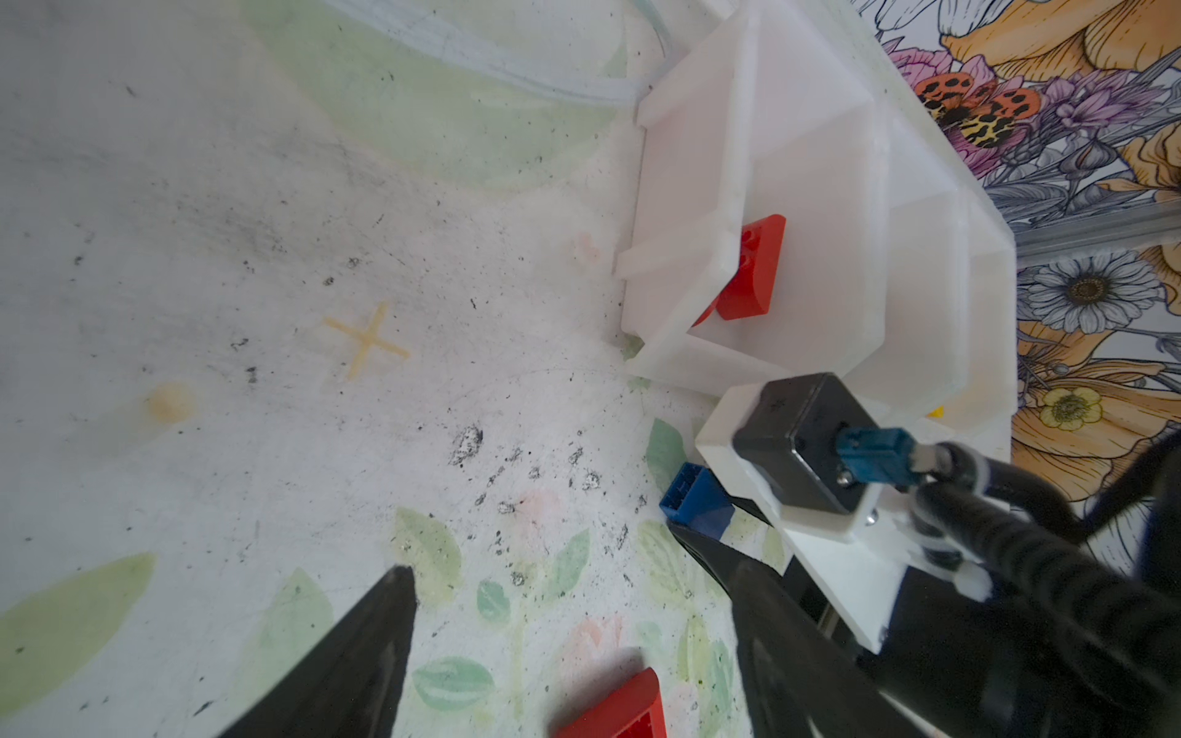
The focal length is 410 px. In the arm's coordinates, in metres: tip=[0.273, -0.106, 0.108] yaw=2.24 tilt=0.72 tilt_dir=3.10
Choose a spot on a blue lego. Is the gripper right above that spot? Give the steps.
Blue lego: pixel (695, 503)
Going straight down, the gripper lands at: (466, 494)
Error right in the picture ≈ 0.125 m
Error up in the picture ≈ -0.018 m
Picture right, in the arm's axes = (cos(yaw), sin(yaw)) = (cos(2.24), sin(2.24)) = (-0.620, 0.784)
Picture up, in the arm's axes = (-sin(yaw), cos(yaw)) = (-0.784, -0.620)
Move = error right × picture right + error up × picture up = 0.125 × (-0.620, 0.784) + (-0.018) × (-0.784, -0.620) = (-0.063, 0.109) m
New position = tip + move = (0.273, -0.106) + (-0.063, 0.109) = (0.210, 0.003) m
Distance to move = √((-0.063)² + 0.109²) = 0.126 m
Lined up (within 0.02 m)? 0.126 ≥ 0.02, so no
